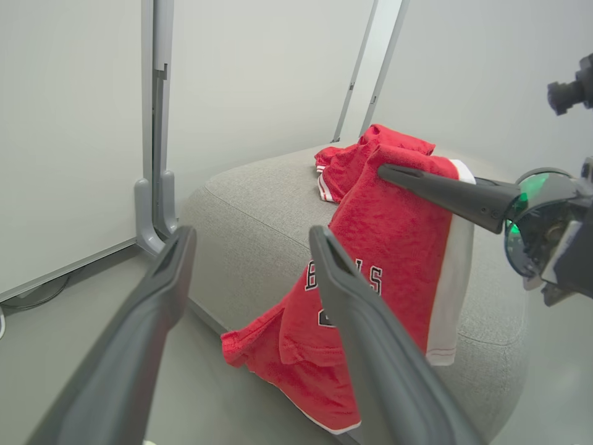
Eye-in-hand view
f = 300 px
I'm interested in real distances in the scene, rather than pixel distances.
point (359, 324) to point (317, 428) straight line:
584 mm
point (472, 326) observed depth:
354 mm
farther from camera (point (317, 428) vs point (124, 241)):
point (124, 241)
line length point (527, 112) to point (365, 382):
1392 mm
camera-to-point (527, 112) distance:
1120 mm
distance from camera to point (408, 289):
228 mm
